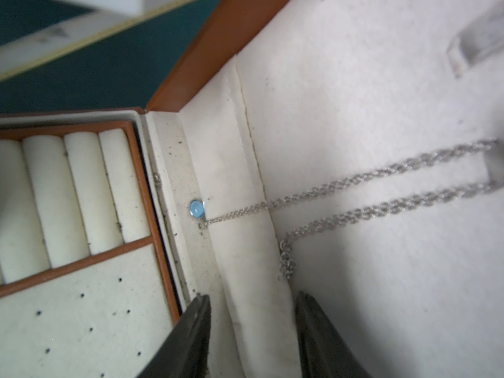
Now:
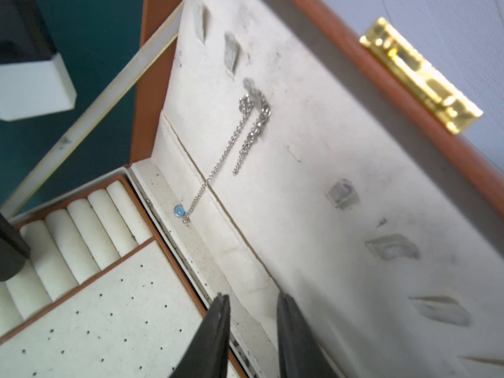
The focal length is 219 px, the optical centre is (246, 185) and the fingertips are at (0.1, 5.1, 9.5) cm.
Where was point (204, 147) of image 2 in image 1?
[291, 152]
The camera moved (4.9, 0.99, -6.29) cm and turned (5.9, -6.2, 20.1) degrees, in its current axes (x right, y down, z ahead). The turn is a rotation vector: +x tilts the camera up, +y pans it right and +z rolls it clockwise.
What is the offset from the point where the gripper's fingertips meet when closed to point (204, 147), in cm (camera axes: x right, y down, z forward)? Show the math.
Same point in image 1: (291, 152)
Lens distortion: small
Without the rotation = (291, 152) rotated by (-5.9, 6.2, -20.1) degrees = (305, 156)
Parallax in x = 305 - 204 = 101 px
Pixels from centre = 305 - 246 = 59 px
Depth = (focal length * move right - pixels from centre * move ahead) / parallax = (219 * 4.9 - 59 * (-6.29)) / 101 = (1073.1 - (-371.11)) / 101 = 1444.21 / 101 = 14.3 cm
Right of the camera ≈ -2.7 cm
Down from the camera ≈ -2.3 cm
From the fingertips = (right, down, depth) - fingertips = (-2.7, -2.3, 14.3) - (0.1, 5.1, 9.5) = (-2.8, -7.4, 4.8) cm
If I closed now, would that point be between the fingertips? no
